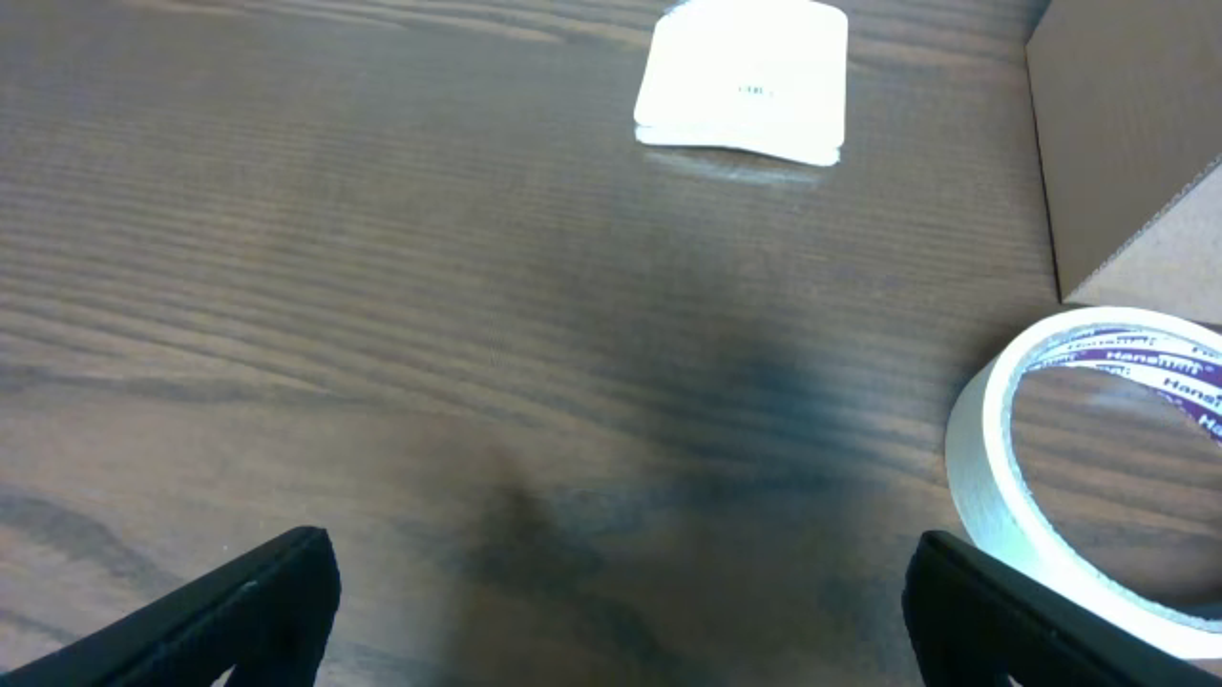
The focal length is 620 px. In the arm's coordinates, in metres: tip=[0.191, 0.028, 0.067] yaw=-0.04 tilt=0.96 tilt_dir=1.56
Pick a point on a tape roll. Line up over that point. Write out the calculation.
Tape roll: pixel (1138, 344)
Spot straight below the gripper: (620, 615)
Gap right in the picture ≈ 0.150 m
Gap up in the picture ≈ 0.071 m
Picture right, in the arm's axes = (cos(yaw), sin(yaw)) = (cos(-0.04), sin(-0.04)) = (0.999, -0.040)
Picture up, in the arm's axes = (-sin(yaw), cos(yaw)) = (0.040, 0.999)
Move = gap right * picture right + gap up * picture up = 0.150 * (0.999, -0.040) + 0.071 * (0.040, 0.999) = (0.153, 0.065) m
Goal = tip + move = (0.191, 0.028) + (0.153, 0.065) = (0.344, 0.093) m
Length of the move = sqrt(0.153^2 + 0.065^2) = 0.166 m
Lined up to begin with (within 0.02 m)? 0.166 >= 0.02, so no
